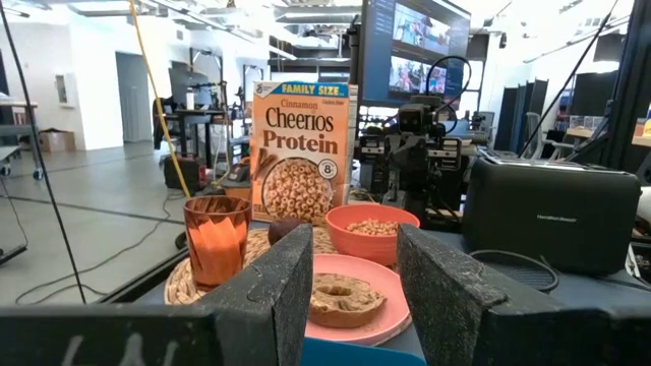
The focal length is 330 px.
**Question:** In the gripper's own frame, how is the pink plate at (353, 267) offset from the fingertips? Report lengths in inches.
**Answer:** right: 1.0 inches, down: 8.6 inches, forward: 12.2 inches

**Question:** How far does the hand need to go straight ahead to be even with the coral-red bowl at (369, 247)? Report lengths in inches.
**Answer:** 13.0 inches

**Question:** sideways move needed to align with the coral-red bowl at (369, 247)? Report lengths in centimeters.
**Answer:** right: 5.0 centimeters

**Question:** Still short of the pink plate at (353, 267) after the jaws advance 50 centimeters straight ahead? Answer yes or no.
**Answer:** no

